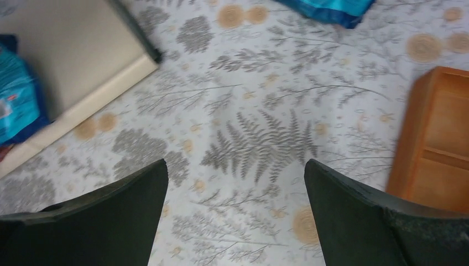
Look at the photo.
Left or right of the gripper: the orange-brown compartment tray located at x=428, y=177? Right, as far as I can tell.
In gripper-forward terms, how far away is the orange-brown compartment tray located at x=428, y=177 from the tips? About 2 inches.
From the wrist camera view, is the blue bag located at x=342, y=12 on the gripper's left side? no
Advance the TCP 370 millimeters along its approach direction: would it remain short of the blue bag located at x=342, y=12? no
